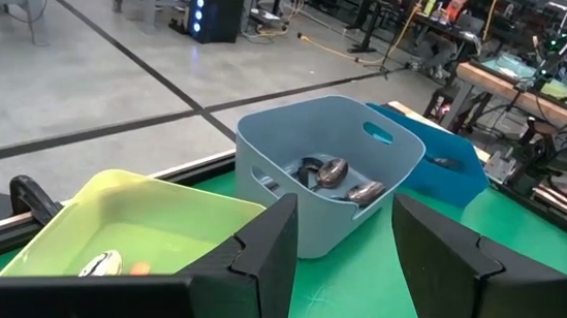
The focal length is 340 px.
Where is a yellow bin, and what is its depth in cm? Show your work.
Pixel: (152, 219)
Endpoints: (130, 172), (131, 265)
Size in the image = √((131 − 130)² + (265 − 172)²) = 93 px
Actual size ≈ 9.6 cm
Distance = focal length × actual size / size in the image = 340 × 9.6 / 93 = 35.1 cm
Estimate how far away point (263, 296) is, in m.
0.06
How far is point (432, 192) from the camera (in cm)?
62.2
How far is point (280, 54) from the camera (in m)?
3.50
